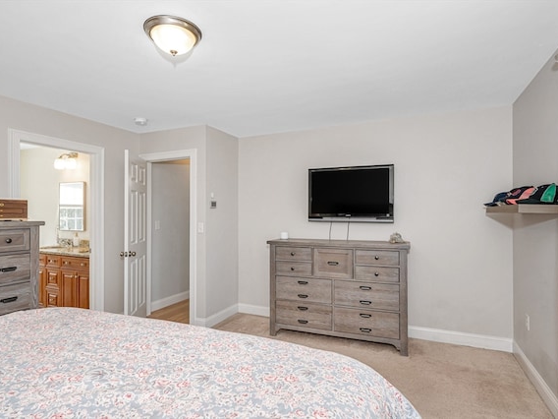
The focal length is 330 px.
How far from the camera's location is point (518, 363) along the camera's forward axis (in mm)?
3088

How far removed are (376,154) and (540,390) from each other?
2.54m

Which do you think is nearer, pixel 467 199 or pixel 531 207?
pixel 531 207

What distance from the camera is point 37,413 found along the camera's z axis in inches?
38.2

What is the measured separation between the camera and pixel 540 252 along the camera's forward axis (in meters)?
2.59

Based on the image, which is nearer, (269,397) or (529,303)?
(269,397)

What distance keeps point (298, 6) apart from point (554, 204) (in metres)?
1.93

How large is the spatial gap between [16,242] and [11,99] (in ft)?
4.44

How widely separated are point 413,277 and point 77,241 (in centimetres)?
460

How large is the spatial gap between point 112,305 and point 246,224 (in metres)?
1.92

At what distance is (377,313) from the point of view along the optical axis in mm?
3391

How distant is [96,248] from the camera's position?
12.6 ft

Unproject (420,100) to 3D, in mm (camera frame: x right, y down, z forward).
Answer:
(1342, -1028, 3201)

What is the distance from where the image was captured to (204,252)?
13.0 ft

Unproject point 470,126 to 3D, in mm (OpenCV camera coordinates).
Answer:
(1970, -858, 3502)

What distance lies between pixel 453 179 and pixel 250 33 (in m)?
2.65

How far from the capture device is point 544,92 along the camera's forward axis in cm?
251

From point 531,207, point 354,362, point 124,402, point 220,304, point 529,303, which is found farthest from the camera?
point 220,304

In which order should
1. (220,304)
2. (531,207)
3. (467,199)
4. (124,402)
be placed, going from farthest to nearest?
(220,304)
(467,199)
(531,207)
(124,402)

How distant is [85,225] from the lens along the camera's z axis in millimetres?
4816

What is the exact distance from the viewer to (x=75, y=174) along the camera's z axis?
4955 millimetres

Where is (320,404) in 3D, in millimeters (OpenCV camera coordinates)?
(129, 607, 1046)

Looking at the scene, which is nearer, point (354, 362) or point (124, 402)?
point (124, 402)
